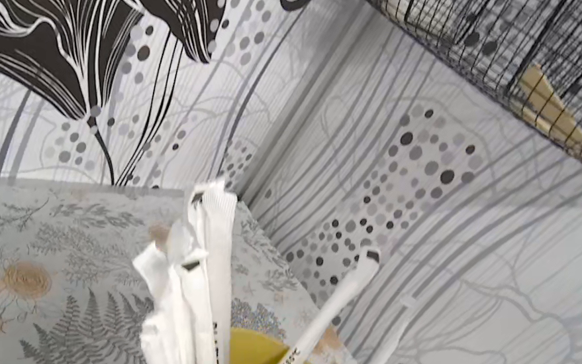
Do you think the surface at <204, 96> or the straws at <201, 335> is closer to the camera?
The straws at <201, 335>
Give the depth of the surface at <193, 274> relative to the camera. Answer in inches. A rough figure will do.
Roughly 6 inches
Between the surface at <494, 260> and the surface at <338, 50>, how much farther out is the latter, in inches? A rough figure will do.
Roughly 4 inches
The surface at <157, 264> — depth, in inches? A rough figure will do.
Roughly 5 inches
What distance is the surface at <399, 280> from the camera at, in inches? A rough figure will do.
Roughly 23 inches
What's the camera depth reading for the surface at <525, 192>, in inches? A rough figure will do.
Roughly 21 inches
